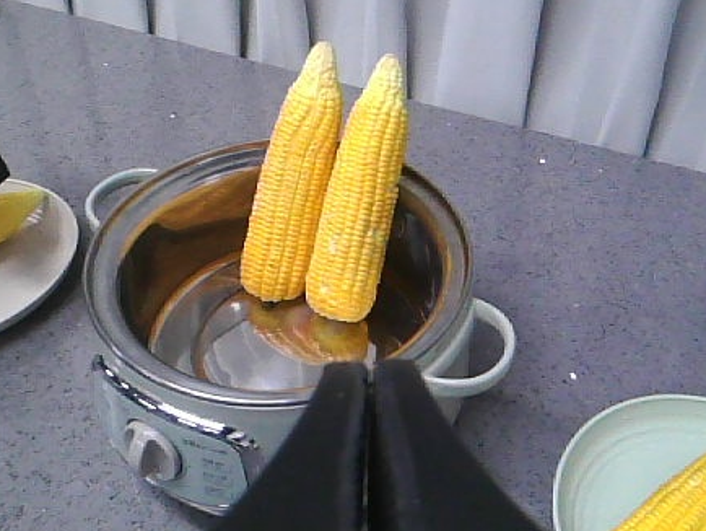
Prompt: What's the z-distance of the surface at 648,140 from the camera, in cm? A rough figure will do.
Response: 79 cm.

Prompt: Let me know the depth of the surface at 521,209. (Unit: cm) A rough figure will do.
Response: 74 cm.

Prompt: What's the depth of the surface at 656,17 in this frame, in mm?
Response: 698 mm.

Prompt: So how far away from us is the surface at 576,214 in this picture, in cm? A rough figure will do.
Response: 74 cm.

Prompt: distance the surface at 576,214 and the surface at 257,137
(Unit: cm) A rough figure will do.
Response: 33 cm.

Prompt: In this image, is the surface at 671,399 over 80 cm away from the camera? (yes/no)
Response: No.

